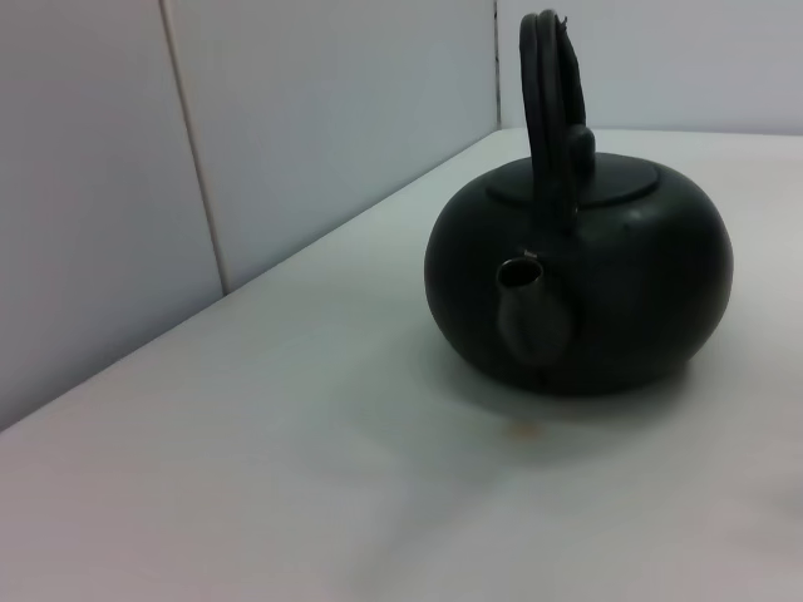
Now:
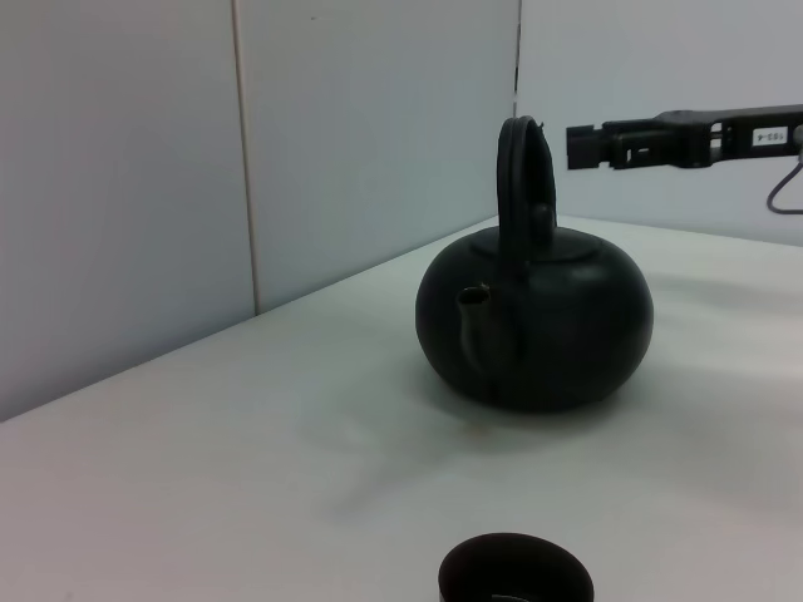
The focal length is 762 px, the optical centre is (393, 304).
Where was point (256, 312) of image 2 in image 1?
[224, 292]
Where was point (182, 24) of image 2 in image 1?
out of view
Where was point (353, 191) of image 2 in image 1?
[323, 128]
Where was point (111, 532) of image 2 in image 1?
out of view
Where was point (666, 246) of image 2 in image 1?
[691, 153]
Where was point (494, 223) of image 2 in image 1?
[487, 146]
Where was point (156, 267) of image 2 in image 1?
[91, 255]
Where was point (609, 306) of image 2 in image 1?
[682, 256]
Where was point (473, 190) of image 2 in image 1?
[460, 109]
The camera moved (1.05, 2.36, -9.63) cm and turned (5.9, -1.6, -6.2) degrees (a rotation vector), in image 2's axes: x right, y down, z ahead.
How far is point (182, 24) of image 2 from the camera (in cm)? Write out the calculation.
In image 1: out of view, so can't triangulate
Depth ≈ 47.4 cm
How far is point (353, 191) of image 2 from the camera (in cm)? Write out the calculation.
In image 1: (323, 128)
Lens distortion: small
Corrected for the turn = (323, 128) rotated by (-5.9, 1.6, 6.2) degrees = (360, 204)
Disparity in y = 204 − 191 = 13 px
Pixels from centre = 204 − 304 = -100 px
Depth = (focal length × move down − pixels from centre × move ahead) ÷ disparity = (762 × 2.36 − (-100) × (-9.63)) ÷ 13 = (1798.32 − 963) ÷ 13 = 835.32 ÷ 13 = 64.3 cm
